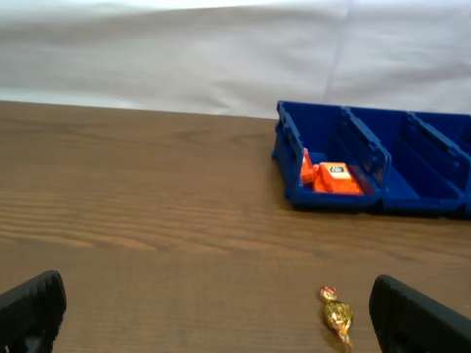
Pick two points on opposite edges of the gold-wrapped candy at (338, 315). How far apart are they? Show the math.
Actual size ≈ 2.5 cm
Opposite edges: (327, 326), (349, 307)
Apparent size = √((349 − 327)² + (326 − 307)²) = 29 px
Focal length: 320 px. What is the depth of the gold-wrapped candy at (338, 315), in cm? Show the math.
Distance = focal length × actual size ÷ apparent size = 320 × 2.5 ÷ 29 = 27.6 cm
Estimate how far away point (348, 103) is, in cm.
58.2
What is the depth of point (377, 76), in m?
0.555
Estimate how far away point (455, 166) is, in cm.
37.1
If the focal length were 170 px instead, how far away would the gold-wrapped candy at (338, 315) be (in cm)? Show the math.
Distance = focal length × actual size ÷ apparent size = 170 × 2.5 ÷ 29 = 14.7 cm
